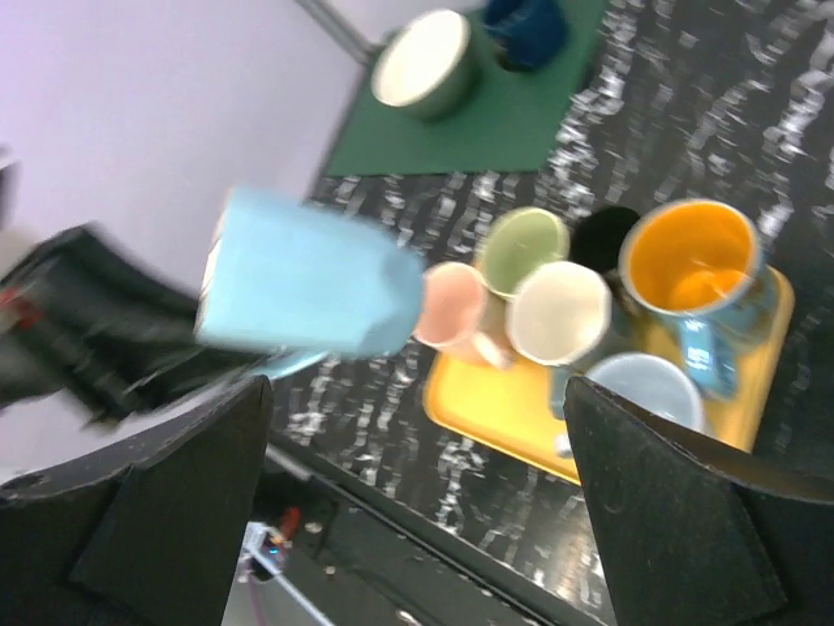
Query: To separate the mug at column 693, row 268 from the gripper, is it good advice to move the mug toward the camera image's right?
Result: yes
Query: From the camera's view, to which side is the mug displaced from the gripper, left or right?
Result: right
